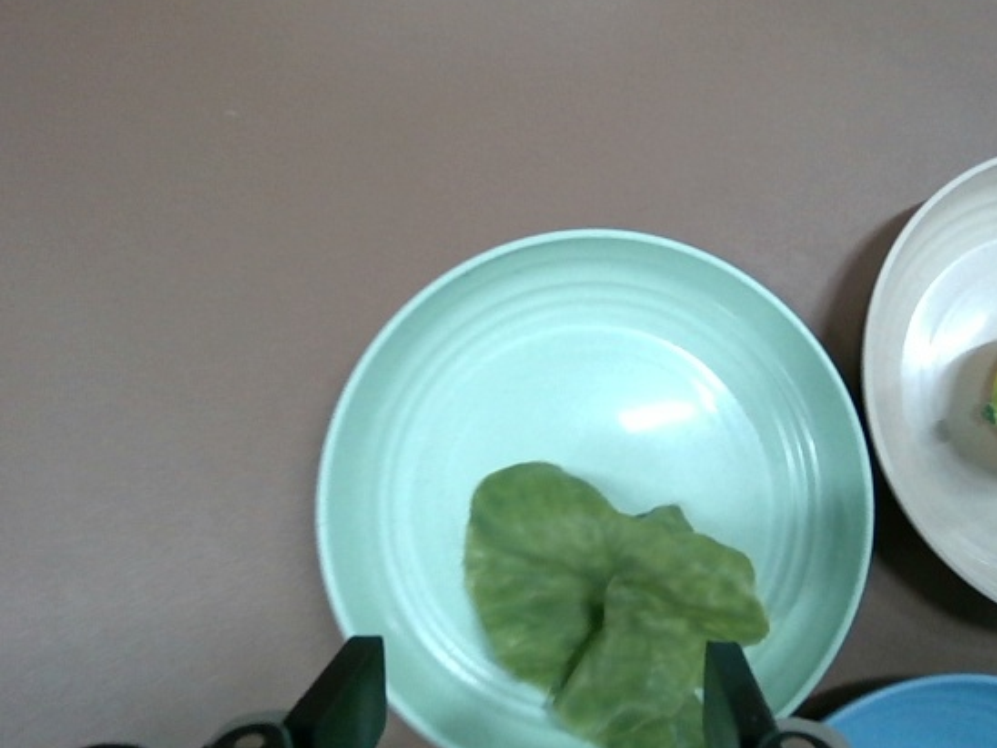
> left or right to line up w/ the lettuce @ (604,614)?
right
> Along the gripper's pointing direction, how far is the fingertip plane from the lettuce @ (604,614)? A rough figure will do.
8 centimeters
